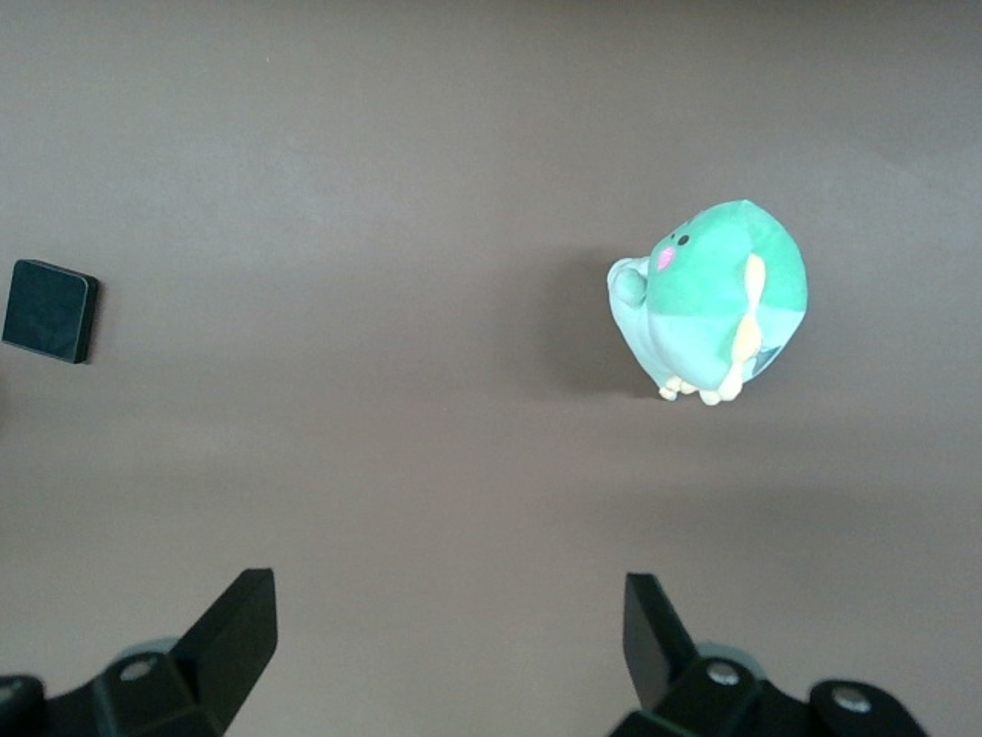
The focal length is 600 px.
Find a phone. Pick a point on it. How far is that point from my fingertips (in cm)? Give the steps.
Where the fingertips would meet: at (455, 587), depth ≈ 16.4 cm
Phone: at (51, 309), depth ≈ 56.2 cm
Forward = object depth - fingertip depth = 56.2 - 16.4 = 39.8 cm
Right of the fingertips ≈ -41.3 cm
Down from the fingertips ≈ -11.9 cm
Total distance = √(forward² + right² + down²) = √(39.8² + (-41.3)² + (-11.9)²) = 58.6 cm
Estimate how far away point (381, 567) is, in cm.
59.6
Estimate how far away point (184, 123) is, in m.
0.544
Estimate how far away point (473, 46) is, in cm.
52.7
